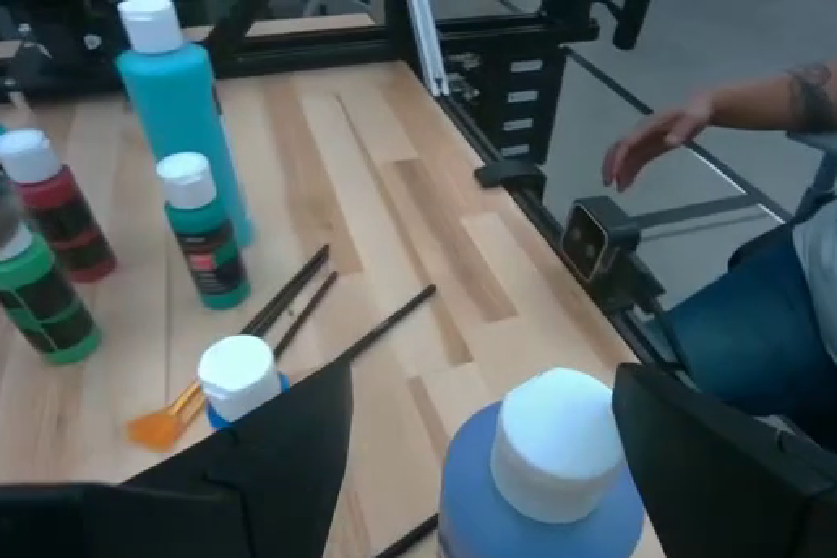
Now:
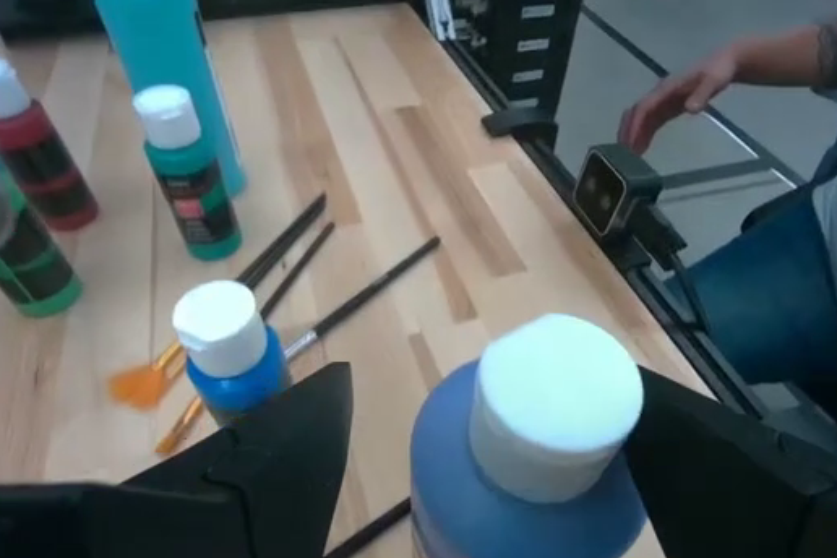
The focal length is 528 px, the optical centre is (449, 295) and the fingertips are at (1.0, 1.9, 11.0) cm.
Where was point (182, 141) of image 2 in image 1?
[199, 203]
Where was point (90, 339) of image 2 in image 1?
[108, 386]
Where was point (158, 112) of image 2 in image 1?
[179, 177]
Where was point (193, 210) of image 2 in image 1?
[206, 263]
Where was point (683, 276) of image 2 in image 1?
[663, 319]
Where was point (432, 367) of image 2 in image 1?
[430, 409]
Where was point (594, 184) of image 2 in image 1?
[579, 233]
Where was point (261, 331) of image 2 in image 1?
[276, 380]
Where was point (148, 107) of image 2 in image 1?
[170, 173]
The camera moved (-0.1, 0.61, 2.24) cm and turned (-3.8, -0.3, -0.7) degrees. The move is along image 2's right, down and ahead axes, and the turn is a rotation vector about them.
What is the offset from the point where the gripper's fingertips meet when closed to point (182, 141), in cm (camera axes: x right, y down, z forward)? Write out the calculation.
In image 1: (199, 203)
Lens distortion: small
Corrected for the turn = (199, 203) rotated by (3.8, 0.3, 0.7) degrees = (200, 164)
Shift in y = 164 − 141 = 23 px
Pixels from centre = 164 − 295 = -131 px
Depth = (focal length × move down − pixels from centre × move ahead) / shift = (528 × 0.61 − (-131) × 2.24) / 23 = (322.08 − (-293.44)) / 23 = 615.52 / 23 = 26.8 cm
Right of the camera ≈ -13.8 cm
Down from the camera ≈ -7.9 cm
From the fingertips = (right, down, depth) − fingertips = (-13.8, -7.9, 26.8) − (1.0, 1.9, 11.0) = (-14.8, -9.8, 15.8) cm
Between the fingers? no
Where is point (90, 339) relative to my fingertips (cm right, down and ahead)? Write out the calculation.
In image 1: (108, 386)
Lens distortion: small
Corrected for the turn = (108, 386) rotated by (3.8, 0.3, 0.7) degrees = (114, 346)
Shift in x = 114 − 90 = 24 px
Pixels from centre = 114 − 449 = -335 px
Depth = (focal length × move right − pixels from centre × move ahead) / shift = (528 × (-0.1) − (-335) × 2.24) / 24 = (-52.8 − (-750.4)) / 24 = 697.6 / 24 = 29.1 cm
Right of the camera ≈ -20.1 cm
Down from the camera ≈ 2.5 cm
From the fingertips = (right, down, depth) − fingertips = (-20.1, 2.5, 29.1) − (1.0, 1.9, 11.0) = (-21.1, 0.6, 18.1) cm
Between the fingers? no
